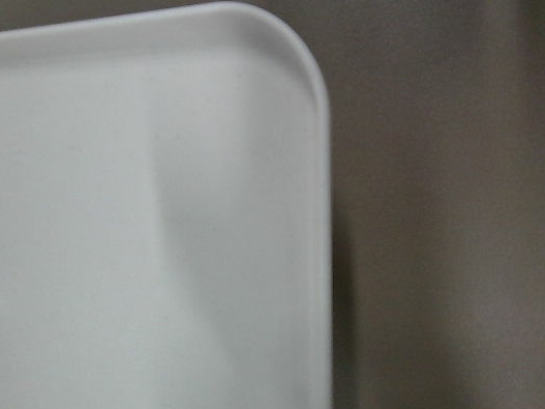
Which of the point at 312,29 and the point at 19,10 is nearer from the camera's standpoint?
the point at 312,29

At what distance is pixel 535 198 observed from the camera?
0.229 m

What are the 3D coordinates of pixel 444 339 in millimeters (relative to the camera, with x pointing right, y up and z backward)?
(90, -70, -251)

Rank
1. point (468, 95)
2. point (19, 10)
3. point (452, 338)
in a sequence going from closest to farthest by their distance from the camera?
point (468, 95)
point (452, 338)
point (19, 10)

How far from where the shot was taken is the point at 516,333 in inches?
9.49

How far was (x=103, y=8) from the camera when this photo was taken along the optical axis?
26.9cm

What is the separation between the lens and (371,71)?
0.239m

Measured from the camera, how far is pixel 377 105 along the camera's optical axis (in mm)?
241

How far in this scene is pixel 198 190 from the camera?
0.203 metres

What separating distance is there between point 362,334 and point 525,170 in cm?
11.9

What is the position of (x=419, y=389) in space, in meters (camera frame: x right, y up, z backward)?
(0.079, -0.099, -0.258)

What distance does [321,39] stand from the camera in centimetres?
24.2

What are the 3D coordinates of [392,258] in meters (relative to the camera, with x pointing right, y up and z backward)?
(0.063, -0.028, -0.251)

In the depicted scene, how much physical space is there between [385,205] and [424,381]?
97mm

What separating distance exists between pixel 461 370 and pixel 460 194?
0.093m

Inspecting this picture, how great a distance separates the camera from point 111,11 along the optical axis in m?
0.269

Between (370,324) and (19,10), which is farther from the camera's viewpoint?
(19,10)

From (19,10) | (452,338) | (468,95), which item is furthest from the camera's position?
(19,10)

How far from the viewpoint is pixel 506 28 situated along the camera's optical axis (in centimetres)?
22.1

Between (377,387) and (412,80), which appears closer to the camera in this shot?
(412,80)

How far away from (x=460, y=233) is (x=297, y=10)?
141 millimetres

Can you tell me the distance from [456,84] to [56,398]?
0.238m

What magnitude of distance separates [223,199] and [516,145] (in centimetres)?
14.3
